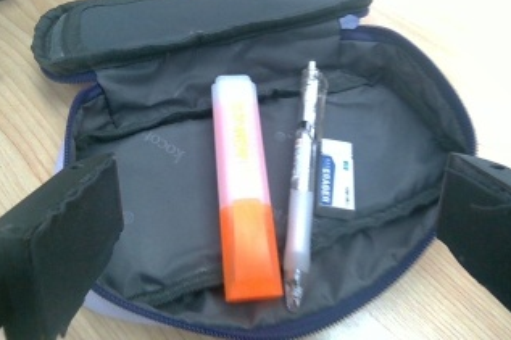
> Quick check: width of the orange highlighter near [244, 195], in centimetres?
about 2.5 cm
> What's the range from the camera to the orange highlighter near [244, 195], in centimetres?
about 16.3 cm
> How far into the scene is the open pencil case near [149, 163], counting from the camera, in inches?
about 7.4 in
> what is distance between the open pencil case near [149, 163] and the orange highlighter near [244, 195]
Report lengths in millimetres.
about 59 mm
